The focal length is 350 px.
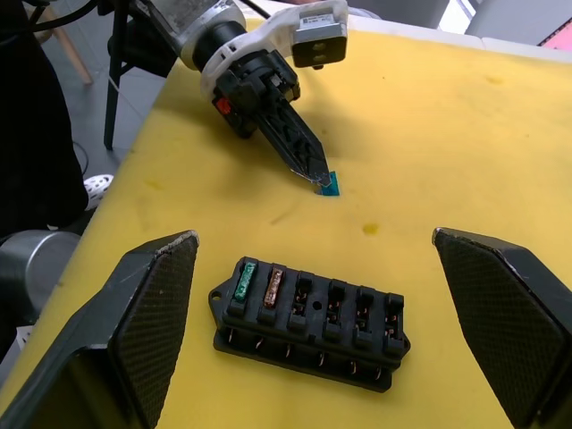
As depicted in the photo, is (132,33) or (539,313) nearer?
(539,313)

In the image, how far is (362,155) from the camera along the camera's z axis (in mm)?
286

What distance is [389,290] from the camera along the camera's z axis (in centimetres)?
21.4

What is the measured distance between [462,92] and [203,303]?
13.94 inches

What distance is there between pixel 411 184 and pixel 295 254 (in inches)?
4.60

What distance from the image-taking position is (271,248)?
221 millimetres

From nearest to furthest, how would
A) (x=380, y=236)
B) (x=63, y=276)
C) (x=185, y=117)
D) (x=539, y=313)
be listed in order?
(x=539, y=313), (x=63, y=276), (x=380, y=236), (x=185, y=117)

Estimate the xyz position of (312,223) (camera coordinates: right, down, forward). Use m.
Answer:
(0.017, 0.008, 0.237)

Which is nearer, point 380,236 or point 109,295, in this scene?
point 109,295

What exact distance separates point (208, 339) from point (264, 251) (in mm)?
61

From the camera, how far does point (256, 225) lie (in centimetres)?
23.0

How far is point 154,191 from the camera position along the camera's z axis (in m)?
0.237

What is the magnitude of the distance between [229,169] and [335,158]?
0.085m

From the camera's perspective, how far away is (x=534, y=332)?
63 millimetres

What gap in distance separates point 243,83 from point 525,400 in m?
0.232

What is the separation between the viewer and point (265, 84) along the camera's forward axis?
251mm

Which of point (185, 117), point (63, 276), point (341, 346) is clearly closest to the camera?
point (341, 346)

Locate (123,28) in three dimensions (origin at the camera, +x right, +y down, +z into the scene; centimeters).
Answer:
(-39.2, -44.1, 82.2)

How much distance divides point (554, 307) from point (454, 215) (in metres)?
0.212

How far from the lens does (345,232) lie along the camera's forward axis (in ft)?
0.775

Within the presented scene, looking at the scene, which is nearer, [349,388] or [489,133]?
[349,388]

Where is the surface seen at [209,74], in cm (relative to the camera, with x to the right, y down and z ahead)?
(-5.7, -10.0, 25.3)

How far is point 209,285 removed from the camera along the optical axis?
0.661 feet
